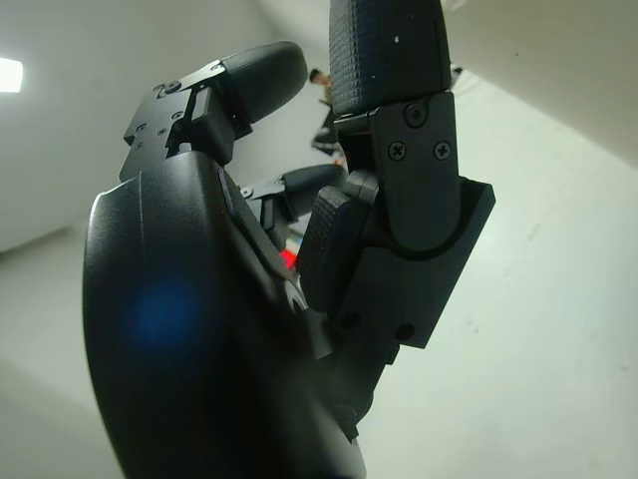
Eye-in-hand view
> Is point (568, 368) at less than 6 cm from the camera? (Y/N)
N
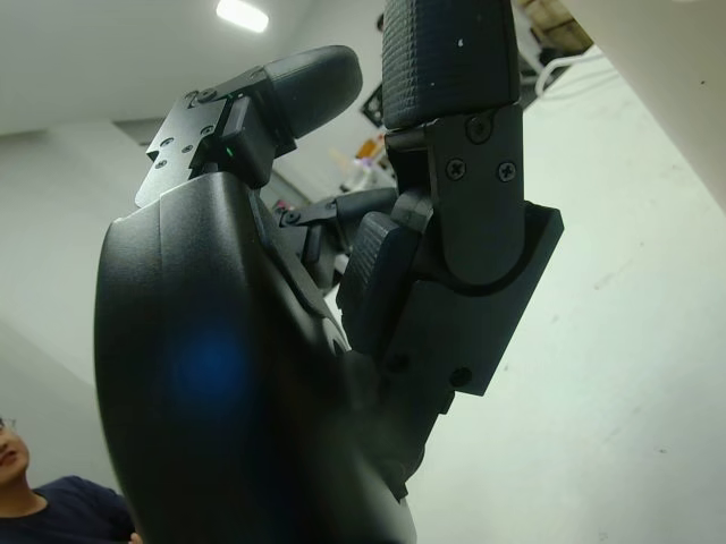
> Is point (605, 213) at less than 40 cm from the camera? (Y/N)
Y
